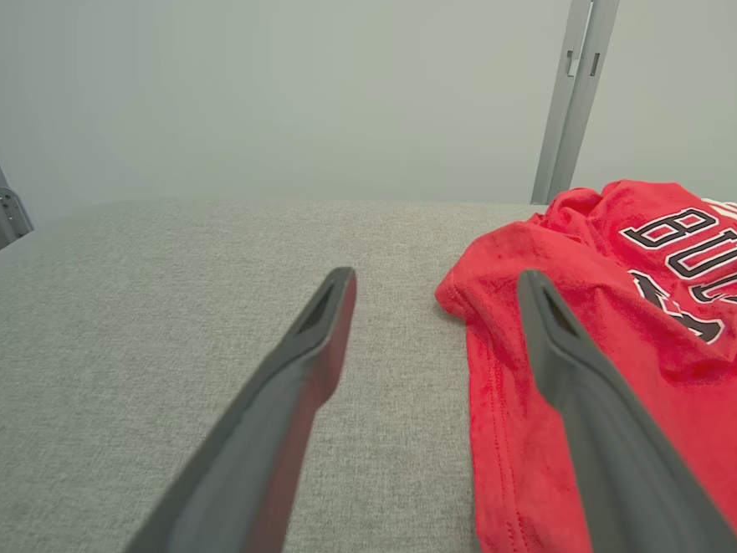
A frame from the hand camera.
range to the surface at (162, 53)	25.6in
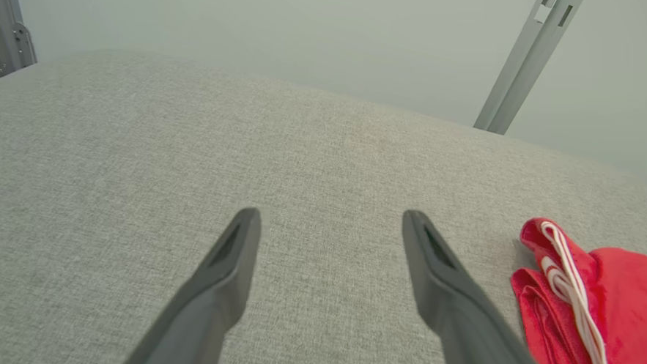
range to the surface at (646, 49)	25.2in
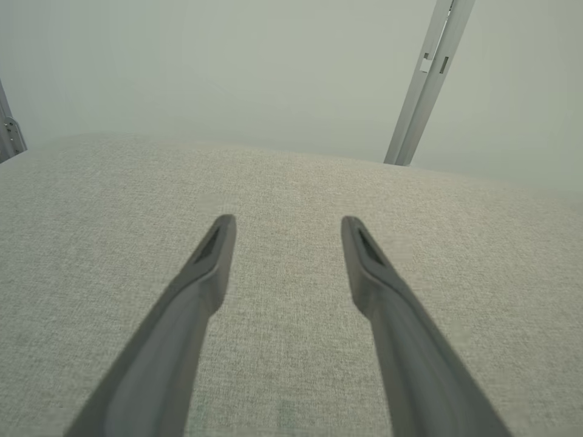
range to the surface at (149, 414)	2.1in
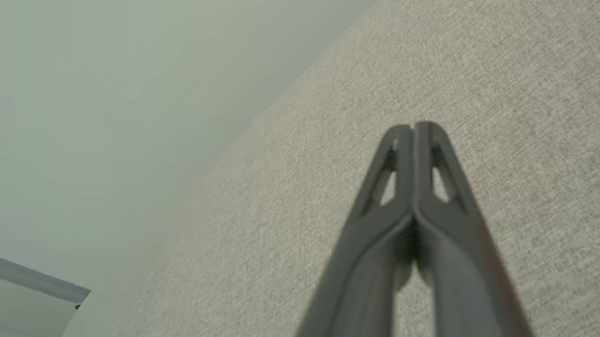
range to the surface at (587, 27)	7.6in
